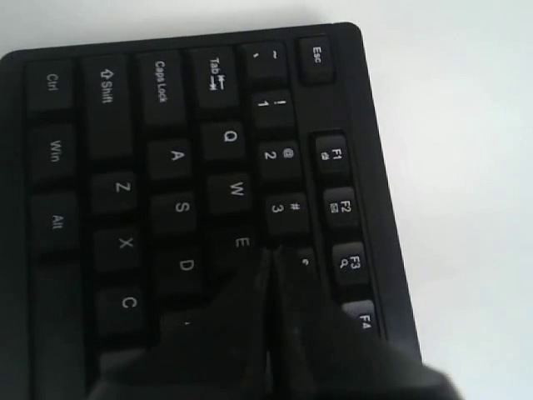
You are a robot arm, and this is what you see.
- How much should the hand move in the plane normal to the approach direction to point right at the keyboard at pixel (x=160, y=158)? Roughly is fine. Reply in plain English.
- The in-plane displacement from the gripper axis to the keyboard at pixel (x=160, y=158) amounts to 0.04 metres to the left and 0.03 metres up.
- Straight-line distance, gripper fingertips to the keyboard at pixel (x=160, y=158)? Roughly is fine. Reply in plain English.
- Right now, the keyboard is 0.06 metres from the gripper tips.
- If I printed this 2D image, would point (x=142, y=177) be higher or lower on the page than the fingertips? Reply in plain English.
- Point (x=142, y=177) is higher in the 2D image.
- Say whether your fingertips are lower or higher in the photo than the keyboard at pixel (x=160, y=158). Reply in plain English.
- In the photo, the fingertips appear lower than the keyboard at pixel (x=160, y=158).
